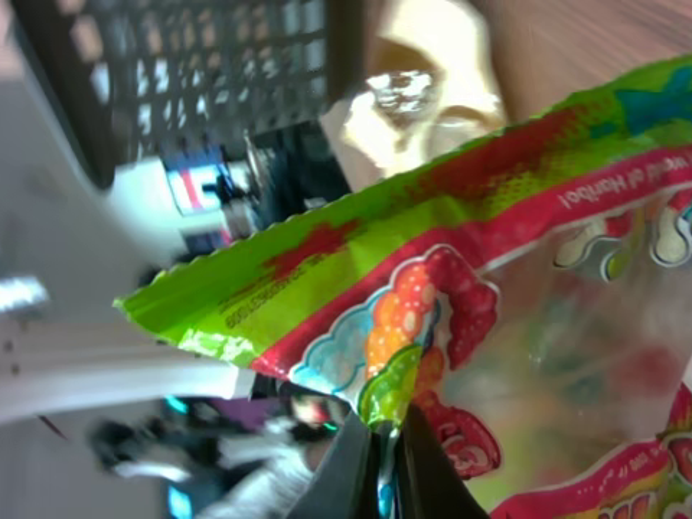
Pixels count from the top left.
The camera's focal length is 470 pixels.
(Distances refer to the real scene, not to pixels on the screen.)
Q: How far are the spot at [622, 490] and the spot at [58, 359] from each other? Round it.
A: Around 34 cm
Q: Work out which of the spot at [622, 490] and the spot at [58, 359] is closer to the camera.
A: The spot at [622, 490]
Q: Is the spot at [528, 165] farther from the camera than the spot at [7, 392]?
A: No
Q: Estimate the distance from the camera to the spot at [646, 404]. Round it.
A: Around 11 cm
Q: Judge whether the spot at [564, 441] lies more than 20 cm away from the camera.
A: No
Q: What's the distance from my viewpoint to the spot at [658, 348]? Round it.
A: Around 11 cm
